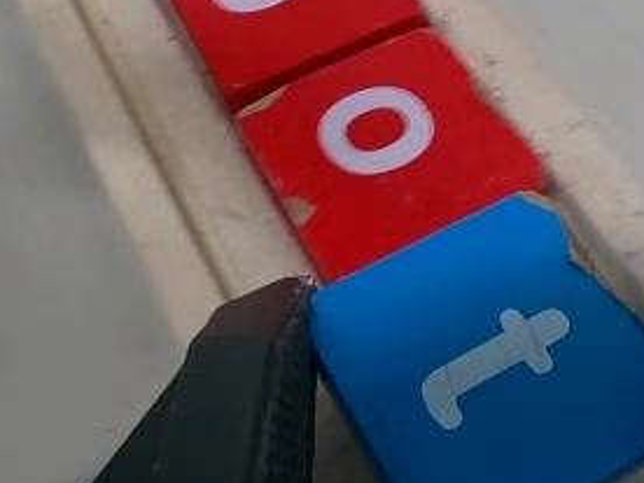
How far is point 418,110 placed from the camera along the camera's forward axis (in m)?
0.12

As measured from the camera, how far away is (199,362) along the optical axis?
0.09 meters

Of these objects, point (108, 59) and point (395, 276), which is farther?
point (108, 59)

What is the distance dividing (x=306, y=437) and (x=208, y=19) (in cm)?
6.6

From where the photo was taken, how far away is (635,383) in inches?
3.62

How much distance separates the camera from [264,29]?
132 mm

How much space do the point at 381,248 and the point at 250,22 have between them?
43 mm

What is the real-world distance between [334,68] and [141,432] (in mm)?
66

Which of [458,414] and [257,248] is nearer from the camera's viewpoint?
[458,414]

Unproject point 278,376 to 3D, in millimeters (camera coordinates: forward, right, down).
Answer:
(84, -4, 12)

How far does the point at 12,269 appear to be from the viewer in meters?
0.13

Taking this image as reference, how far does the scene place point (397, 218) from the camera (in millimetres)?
113

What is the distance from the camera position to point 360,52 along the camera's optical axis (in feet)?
0.43

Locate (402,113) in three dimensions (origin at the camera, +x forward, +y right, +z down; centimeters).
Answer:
(12.2, 1.1, -1.7)

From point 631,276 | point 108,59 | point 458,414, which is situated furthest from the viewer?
point 108,59

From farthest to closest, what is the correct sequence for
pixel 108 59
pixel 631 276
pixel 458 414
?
1. pixel 108 59
2. pixel 631 276
3. pixel 458 414

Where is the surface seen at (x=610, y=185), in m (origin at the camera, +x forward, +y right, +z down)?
(0.121, 0.039, -0.008)

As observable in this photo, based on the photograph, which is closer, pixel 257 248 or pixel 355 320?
pixel 355 320

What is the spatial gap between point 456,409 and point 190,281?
4.4 centimetres

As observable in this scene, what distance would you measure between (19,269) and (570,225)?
0.242ft

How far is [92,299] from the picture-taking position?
4.90 inches

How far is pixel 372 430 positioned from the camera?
93 mm
